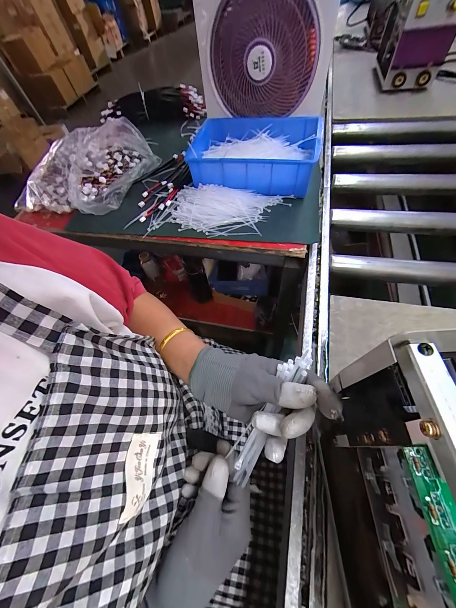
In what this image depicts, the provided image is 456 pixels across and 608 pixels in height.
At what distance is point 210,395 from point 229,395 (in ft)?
0.087

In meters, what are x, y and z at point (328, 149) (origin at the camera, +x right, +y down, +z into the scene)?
(0.290, -0.447, 0.678)

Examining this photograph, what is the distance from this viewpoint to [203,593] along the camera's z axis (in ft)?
0.687

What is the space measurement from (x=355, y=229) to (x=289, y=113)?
1.204 feet

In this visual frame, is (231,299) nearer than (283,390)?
No

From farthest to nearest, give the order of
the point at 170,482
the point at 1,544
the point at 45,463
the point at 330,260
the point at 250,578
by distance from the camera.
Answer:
the point at 330,260 → the point at 250,578 → the point at 170,482 → the point at 45,463 → the point at 1,544

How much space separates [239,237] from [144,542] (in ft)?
1.559

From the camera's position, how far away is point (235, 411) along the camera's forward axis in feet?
0.864

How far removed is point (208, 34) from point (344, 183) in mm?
460

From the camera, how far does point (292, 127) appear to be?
57.5 centimetres

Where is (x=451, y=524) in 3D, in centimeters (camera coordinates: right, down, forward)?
(12.4, 12.3, 13.0)

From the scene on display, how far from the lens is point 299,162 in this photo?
47.1 cm

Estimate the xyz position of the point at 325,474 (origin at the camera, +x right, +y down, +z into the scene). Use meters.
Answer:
(0.123, 0.214, 0.295)

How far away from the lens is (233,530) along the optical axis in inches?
9.22

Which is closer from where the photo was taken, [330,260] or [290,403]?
[290,403]

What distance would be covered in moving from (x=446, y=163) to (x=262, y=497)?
38.48 inches

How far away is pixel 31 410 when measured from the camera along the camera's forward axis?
166 millimetres

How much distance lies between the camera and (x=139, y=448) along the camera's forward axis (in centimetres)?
22.4

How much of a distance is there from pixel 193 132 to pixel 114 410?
2.788ft

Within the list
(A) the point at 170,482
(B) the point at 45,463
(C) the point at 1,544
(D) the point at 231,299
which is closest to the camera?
(C) the point at 1,544

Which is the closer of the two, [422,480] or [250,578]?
[422,480]

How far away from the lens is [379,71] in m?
1.034

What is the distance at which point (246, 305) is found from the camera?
84.3 cm
